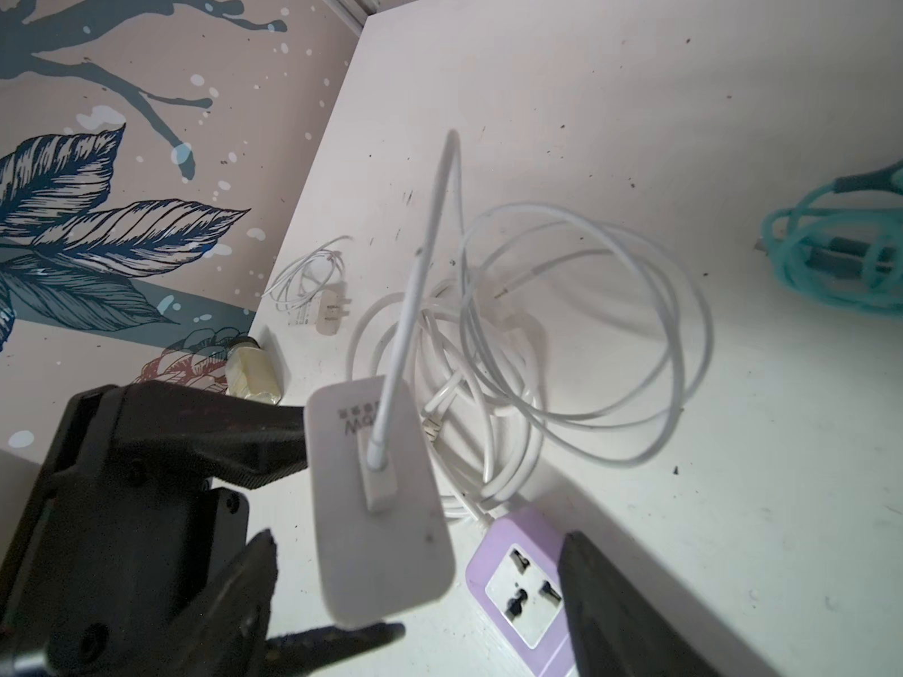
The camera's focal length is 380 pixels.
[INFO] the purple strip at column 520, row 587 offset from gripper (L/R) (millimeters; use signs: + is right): 53
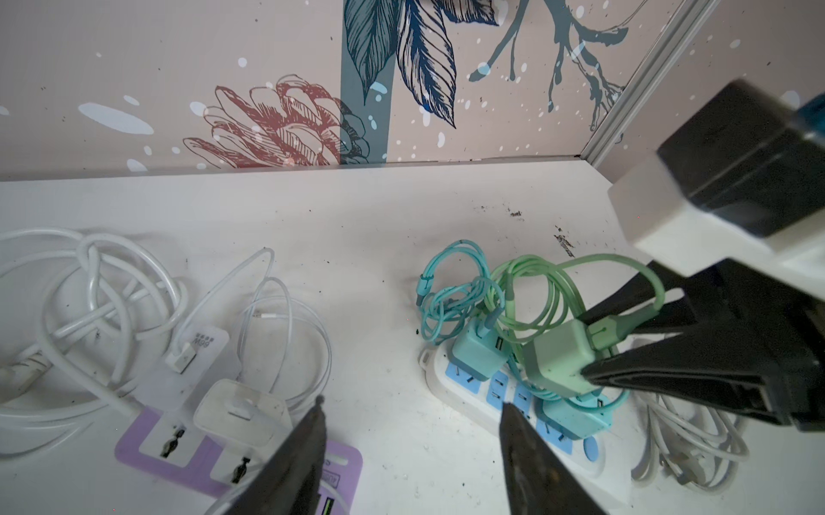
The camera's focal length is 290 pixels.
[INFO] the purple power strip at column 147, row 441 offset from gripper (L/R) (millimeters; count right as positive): -174
